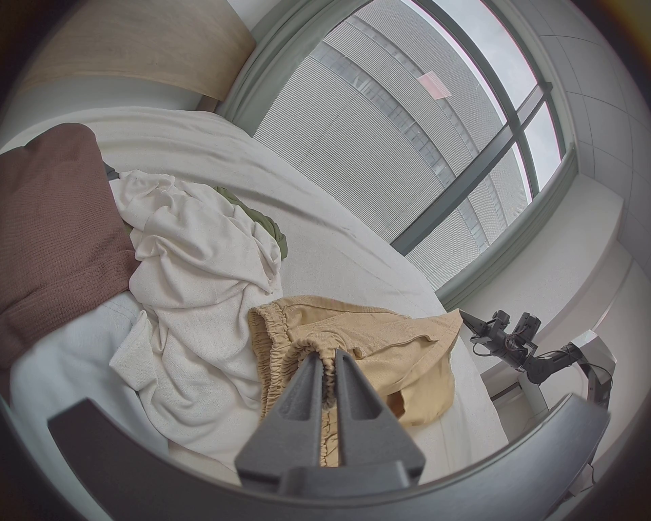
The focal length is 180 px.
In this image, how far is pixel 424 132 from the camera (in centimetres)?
93.8

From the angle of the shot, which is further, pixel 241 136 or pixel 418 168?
pixel 418 168

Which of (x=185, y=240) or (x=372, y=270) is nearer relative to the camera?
(x=185, y=240)

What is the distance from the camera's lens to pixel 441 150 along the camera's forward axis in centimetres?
100.6

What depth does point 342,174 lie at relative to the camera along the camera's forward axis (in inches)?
42.86

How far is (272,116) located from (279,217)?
917mm

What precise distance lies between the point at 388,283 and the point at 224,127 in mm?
935

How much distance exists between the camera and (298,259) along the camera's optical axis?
319 mm

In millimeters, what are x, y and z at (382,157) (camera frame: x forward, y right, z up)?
(1037, 385, 690)

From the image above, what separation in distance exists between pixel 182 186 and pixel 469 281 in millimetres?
2067

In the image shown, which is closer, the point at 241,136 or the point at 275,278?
the point at 275,278

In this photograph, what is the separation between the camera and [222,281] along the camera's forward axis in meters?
0.137

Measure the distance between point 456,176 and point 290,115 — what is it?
1.308m

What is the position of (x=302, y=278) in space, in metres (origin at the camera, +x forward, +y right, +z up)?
(0.292, -0.038, -0.030)

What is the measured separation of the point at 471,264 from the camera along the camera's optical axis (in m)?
1.392

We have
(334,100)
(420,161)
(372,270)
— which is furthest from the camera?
(420,161)

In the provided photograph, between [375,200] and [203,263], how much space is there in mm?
1264

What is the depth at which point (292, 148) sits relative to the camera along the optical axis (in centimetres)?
96.6

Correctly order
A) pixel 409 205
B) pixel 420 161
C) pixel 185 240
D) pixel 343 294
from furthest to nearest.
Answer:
1. pixel 409 205
2. pixel 420 161
3. pixel 343 294
4. pixel 185 240

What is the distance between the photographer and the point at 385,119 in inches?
35.30

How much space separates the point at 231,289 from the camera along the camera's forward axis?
14.1 cm

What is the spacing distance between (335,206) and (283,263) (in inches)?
26.34

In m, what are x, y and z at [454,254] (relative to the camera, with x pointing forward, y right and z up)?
(1.388, 1.185, 0.058)
